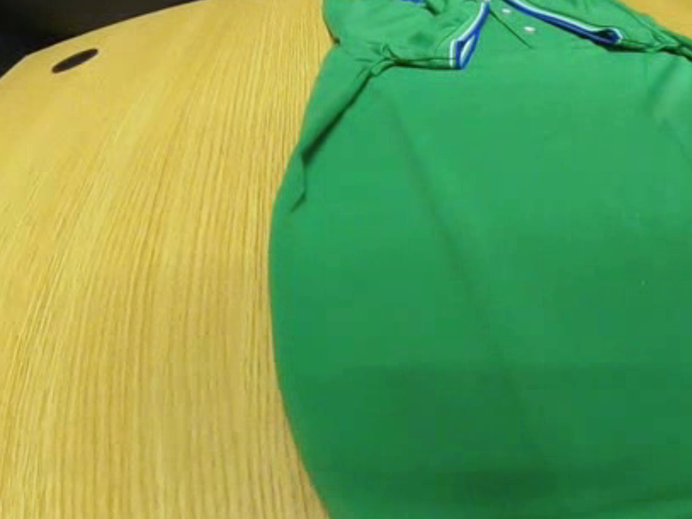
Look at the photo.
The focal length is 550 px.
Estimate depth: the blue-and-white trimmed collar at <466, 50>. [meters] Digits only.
0.318
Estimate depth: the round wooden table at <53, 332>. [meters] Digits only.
0.199
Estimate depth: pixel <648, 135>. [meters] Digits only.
0.234
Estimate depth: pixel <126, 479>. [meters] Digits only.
0.148
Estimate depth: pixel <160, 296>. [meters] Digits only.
0.202
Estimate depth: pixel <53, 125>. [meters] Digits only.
0.356
